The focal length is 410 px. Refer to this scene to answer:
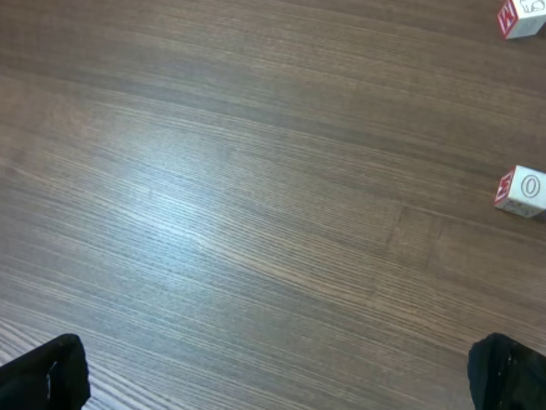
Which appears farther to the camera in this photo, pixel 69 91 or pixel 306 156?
pixel 69 91

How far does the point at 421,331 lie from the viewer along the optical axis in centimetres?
32.8

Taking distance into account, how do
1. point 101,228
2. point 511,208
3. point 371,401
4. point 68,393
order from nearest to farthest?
point 68,393 → point 371,401 → point 511,208 → point 101,228

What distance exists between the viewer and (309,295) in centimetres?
34.5

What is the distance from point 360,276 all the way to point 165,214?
0.185 metres

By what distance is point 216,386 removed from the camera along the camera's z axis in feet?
1.083

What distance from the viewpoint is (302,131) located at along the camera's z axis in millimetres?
391

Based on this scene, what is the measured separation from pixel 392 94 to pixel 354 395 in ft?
0.907

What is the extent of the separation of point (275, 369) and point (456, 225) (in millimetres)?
199

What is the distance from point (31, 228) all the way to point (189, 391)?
0.213m

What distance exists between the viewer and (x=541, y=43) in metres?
0.398

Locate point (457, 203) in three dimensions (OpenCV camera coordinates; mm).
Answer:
(166, -2, 357)

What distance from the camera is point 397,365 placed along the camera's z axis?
1.057ft

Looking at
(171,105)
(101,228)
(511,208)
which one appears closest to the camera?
(511,208)

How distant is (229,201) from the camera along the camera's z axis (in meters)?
0.376

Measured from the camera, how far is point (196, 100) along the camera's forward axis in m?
0.412

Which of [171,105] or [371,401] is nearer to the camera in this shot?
[371,401]

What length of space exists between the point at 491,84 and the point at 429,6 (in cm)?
10.8

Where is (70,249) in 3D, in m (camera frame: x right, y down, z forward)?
(-0.186, 0.041, 0.377)

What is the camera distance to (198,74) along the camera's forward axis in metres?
0.421

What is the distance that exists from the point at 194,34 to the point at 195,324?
11.73 inches

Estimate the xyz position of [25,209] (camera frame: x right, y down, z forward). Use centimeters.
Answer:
(-23.6, 0.4, 39.3)

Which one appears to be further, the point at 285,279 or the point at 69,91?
the point at 69,91
